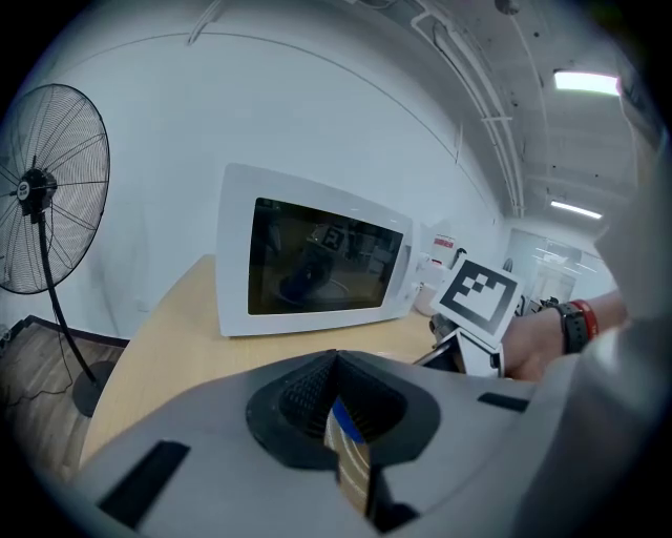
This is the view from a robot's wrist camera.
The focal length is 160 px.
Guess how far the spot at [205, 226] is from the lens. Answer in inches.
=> About 26.3 in.
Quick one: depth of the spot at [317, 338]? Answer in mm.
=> About 283 mm.
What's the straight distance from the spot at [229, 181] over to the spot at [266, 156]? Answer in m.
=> About 0.804 m.
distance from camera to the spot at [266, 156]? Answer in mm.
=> About 710 mm.
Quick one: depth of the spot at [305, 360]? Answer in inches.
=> About 3.5 in.
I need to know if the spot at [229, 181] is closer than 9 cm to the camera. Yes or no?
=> No.
